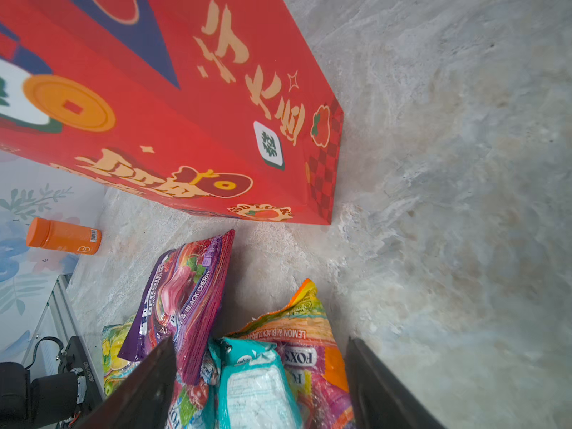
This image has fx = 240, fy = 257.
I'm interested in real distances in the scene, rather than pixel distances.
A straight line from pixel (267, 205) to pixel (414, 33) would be 20.9 cm long.
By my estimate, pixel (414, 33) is 24.0 cm from the camera.
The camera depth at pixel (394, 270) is 19.8 cm.
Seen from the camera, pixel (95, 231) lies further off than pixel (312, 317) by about 28.2 cm.
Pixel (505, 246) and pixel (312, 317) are 13.4 cm apart.
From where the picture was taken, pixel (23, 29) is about 5.8 cm away.
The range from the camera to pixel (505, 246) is 17.1 cm.
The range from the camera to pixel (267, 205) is 19.6 cm.
